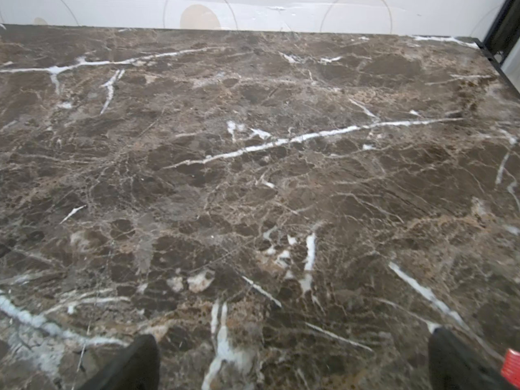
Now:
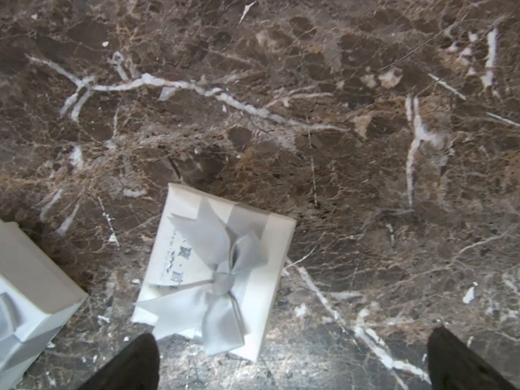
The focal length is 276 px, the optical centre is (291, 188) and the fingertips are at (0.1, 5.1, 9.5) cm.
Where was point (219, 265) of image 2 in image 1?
out of view
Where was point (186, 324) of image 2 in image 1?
out of view
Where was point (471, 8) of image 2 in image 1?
[291, 214]
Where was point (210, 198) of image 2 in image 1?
out of view
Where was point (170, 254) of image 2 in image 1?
out of view
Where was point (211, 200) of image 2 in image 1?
out of view
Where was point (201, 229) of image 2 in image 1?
out of view
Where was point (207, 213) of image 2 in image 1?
out of view
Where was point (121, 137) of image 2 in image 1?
out of view
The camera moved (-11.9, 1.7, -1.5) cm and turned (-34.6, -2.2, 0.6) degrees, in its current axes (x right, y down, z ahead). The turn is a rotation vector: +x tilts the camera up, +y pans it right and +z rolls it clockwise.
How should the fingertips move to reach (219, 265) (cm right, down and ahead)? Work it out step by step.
In image 1: out of view, so can't triangulate
Depth ≈ 14.5 cm
Right of the camera ≈ -3.8 cm
Down from the camera ≈ 3.8 cm
Offset = (right, down, depth) − fingertips = (-3.8, 3.8, 14.5) − (0.1, 5.1, 9.5) = (-3.9, -1.3, 5.0) cm
Between the fingers? no
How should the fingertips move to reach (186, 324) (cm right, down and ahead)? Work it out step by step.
In image 1: out of view, so can't triangulate
Depth ≈ 14.5 cm
Right of the camera ≈ -5.6 cm
Down from the camera ≈ 6.6 cm
Offset = (right, down, depth) − fingertips = (-5.6, 6.6, 14.5) − (0.1, 5.1, 9.5) = (-5.7, 1.5, 5.0) cm
Between the fingers? no
